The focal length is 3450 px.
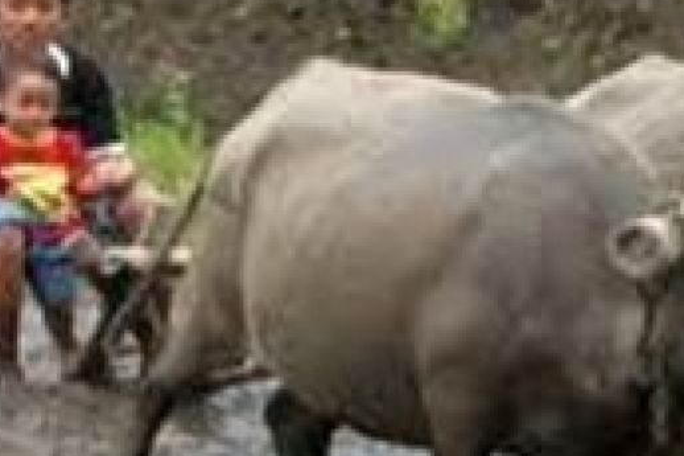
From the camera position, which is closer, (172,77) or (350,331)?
(350,331)

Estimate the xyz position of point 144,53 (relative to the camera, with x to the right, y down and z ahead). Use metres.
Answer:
(-0.96, -0.84, 16.68)

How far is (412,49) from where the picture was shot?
16.4 m

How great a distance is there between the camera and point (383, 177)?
8.37 metres

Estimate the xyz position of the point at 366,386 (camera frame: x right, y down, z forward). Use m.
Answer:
(0.06, 0.38, 8.35)

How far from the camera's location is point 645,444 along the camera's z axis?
26.1ft

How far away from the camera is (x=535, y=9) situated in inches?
636

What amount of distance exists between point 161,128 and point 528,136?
7964mm

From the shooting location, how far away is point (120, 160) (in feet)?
34.8

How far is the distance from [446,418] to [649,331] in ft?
1.89

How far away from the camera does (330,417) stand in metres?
8.67

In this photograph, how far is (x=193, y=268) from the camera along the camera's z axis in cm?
924

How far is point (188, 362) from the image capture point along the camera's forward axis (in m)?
9.26

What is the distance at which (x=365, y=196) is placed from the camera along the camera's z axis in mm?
8380

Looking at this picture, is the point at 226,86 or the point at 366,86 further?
the point at 226,86

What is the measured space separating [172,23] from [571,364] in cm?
913

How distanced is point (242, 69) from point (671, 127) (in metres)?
6.94

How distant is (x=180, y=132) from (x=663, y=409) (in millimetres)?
8343

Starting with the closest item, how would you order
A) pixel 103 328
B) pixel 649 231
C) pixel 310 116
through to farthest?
pixel 649 231 → pixel 310 116 → pixel 103 328

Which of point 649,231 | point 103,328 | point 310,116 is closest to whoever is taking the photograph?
point 649,231

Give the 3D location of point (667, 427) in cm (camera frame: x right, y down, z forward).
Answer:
(74, 45, 784)

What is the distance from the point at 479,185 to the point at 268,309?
0.86 m

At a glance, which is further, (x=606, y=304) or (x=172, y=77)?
(x=172, y=77)
